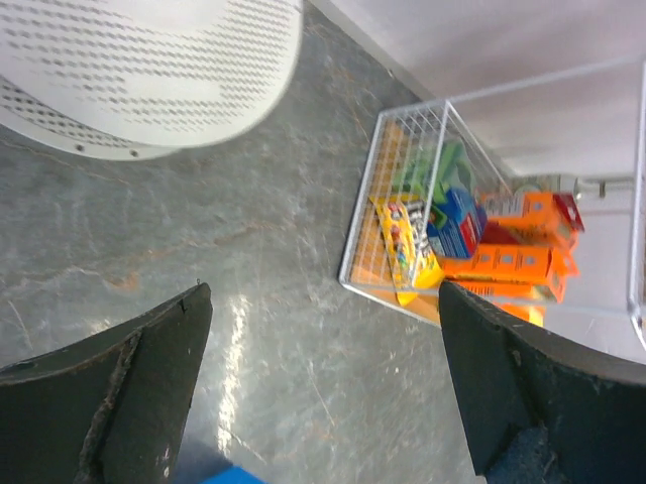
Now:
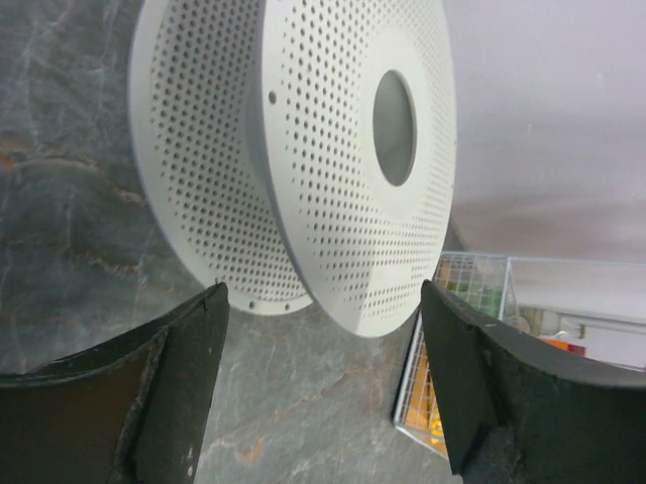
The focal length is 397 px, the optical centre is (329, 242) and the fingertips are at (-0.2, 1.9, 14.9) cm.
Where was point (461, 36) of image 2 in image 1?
out of view
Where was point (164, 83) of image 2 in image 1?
out of view
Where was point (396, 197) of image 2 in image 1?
[161, 8]
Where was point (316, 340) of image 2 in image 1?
[193, 190]
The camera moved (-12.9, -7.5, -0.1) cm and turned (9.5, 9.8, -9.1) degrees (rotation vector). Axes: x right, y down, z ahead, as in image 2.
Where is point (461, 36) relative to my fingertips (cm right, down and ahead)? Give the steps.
In image 1: out of view, so can't triangulate
Depth by eye ~ 28.6 cm
Right of the camera ~ 9.7 cm
Down from the camera ~ -15.0 cm
Offset = (right, down, depth) - fingertips = (9.7, -15.0, 28.6) - (-0.2, 1.9, 14.9) = (9.9, -16.9, 13.7) cm
Between the fingers? no
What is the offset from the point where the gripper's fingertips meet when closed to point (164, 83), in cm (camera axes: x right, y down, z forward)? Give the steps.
In image 1: out of view, so can't triangulate
Depth by eye ~ 15.6 cm
Right of the camera ~ -6.6 cm
Down from the camera ~ -6.4 cm
Offset = (right, down, depth) - fingertips = (-6.6, -6.4, 15.6) - (-0.2, 1.9, 14.9) = (-6.4, -8.3, 0.7) cm
Between the fingers? no
